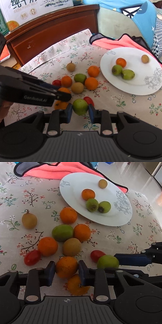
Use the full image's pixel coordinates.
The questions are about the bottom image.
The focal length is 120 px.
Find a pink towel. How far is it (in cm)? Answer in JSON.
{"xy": [51, 170], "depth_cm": 29.6}
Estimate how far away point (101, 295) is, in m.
0.062
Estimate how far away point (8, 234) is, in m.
0.186
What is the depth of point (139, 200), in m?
0.381
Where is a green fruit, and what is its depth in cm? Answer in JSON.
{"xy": [62, 232], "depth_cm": 18.9}
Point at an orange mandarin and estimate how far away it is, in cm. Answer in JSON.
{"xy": [66, 269], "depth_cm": 14.0}
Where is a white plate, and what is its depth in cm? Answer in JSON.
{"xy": [77, 188], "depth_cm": 29.3}
